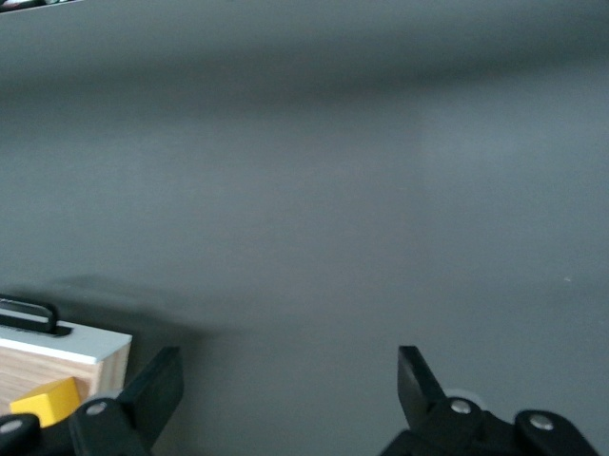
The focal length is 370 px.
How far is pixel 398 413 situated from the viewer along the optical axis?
59.9 cm

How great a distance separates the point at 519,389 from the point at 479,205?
0.305 meters

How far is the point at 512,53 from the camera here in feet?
1.701

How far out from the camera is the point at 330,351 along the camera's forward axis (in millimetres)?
590

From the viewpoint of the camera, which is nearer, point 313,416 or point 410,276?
point 410,276

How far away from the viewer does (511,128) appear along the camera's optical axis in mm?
531

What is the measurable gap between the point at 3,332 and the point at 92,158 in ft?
0.880

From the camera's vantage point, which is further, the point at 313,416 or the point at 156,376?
the point at 313,416

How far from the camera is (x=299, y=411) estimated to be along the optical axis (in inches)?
23.86

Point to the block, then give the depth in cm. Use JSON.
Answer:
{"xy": [48, 399], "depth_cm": 45.6}

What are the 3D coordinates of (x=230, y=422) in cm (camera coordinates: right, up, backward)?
(-12.8, -32.4, -61.4)

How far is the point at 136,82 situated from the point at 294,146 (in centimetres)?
25.6

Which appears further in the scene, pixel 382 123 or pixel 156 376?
pixel 382 123

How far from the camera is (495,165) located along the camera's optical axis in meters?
0.539

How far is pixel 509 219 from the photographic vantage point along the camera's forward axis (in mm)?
549

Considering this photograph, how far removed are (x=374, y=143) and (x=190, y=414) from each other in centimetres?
53.3

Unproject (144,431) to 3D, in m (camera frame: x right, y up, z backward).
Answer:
(-0.054, -0.067, -0.120)

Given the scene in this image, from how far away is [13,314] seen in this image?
46.4cm
